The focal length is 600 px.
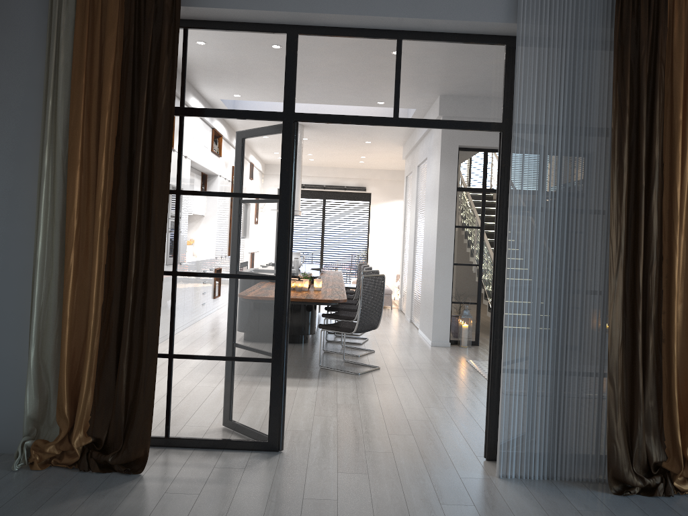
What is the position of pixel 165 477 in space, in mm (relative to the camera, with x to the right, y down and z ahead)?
(-988, 1302, 3299)

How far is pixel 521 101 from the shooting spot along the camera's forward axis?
11.6 feet

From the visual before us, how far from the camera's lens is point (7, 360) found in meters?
3.53

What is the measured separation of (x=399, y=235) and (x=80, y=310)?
13.3 metres

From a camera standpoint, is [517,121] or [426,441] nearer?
[517,121]

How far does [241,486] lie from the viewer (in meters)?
3.23

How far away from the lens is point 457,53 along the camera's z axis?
3.78 meters

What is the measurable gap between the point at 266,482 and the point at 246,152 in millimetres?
1961

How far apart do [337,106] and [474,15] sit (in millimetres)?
982

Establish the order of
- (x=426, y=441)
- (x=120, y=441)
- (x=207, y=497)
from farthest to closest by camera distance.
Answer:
(x=426, y=441)
(x=120, y=441)
(x=207, y=497)

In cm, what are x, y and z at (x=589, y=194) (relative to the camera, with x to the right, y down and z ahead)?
(145, -28, 352)

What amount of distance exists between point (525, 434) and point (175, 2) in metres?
3.25

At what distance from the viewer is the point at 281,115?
12.3ft

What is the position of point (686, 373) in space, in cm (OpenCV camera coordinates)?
(199, 76, 347)

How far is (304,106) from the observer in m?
3.77

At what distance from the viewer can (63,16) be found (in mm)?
3486

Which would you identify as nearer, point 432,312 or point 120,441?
point 120,441

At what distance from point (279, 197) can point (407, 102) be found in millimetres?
1014

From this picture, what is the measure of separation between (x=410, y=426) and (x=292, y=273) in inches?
145

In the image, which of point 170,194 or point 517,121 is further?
point 170,194

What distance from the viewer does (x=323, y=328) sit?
20.6ft

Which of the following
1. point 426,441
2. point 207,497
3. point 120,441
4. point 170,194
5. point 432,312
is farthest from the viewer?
point 432,312

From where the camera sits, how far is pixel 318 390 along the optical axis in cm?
534
